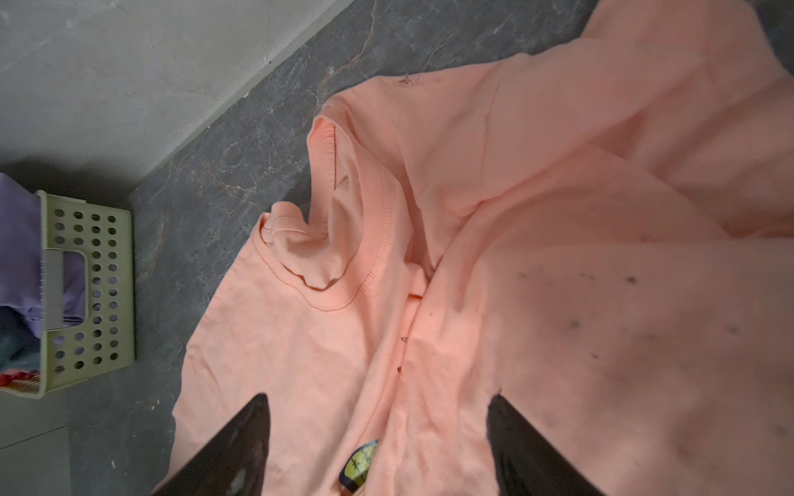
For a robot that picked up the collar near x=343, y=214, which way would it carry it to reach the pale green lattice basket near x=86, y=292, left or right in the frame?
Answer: left
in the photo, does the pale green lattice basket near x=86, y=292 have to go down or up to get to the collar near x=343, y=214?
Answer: up
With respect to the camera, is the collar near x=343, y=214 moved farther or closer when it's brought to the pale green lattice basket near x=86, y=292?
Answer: farther
